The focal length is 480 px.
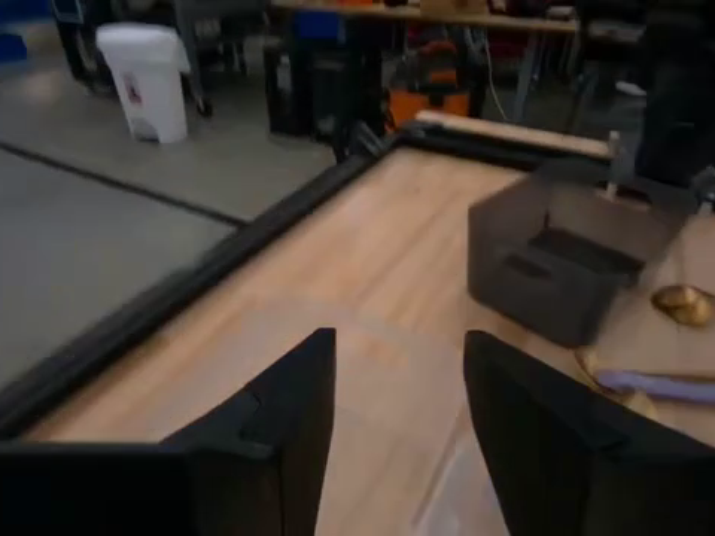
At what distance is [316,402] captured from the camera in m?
0.080

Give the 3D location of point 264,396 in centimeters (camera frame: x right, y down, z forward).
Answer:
(-1.4, 1.9, 7.2)

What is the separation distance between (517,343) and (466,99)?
7.805 feet

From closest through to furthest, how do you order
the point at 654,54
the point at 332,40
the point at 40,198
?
1. the point at 654,54
2. the point at 40,198
3. the point at 332,40

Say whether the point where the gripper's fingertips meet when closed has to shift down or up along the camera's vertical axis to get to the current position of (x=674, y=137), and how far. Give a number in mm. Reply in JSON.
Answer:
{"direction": "up", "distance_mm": 93}

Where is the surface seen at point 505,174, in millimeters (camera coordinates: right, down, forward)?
(203, -127, 657)

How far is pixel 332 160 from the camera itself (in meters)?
2.748

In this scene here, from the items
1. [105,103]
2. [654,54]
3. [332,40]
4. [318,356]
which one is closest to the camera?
[318,356]

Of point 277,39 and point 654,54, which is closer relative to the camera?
point 654,54

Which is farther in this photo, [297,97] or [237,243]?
[297,97]

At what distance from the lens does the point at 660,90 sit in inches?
10.34

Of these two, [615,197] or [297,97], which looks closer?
[615,197]

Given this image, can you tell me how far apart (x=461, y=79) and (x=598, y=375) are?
2.476 meters

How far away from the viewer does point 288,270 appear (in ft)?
1.518

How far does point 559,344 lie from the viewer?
38.1 cm

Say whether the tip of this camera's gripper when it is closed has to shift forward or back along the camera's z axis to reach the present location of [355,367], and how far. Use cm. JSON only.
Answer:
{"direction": "forward", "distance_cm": 25.1}

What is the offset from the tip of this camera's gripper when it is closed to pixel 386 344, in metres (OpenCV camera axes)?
(0.012, 0.041, 0.271)

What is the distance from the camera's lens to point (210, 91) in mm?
3767

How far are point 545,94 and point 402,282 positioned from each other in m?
3.189

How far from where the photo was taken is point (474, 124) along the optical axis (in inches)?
31.28

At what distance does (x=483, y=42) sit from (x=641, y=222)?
2.623m

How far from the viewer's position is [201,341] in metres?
0.378

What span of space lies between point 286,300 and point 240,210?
1.923m

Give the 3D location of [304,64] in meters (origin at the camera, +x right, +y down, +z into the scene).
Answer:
(-0.306, -1.181, 2.810)

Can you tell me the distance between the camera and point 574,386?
3.00 inches

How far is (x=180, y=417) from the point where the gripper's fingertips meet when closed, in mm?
257

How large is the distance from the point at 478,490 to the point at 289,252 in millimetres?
290
